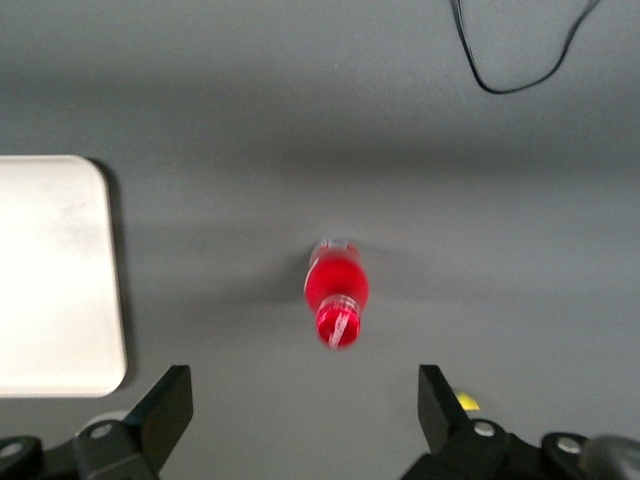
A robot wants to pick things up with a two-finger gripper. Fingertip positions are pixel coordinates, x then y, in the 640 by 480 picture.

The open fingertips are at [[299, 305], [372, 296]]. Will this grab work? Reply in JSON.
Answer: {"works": true}

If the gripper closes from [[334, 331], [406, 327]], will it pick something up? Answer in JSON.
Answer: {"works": false, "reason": "finger_hits_object"}

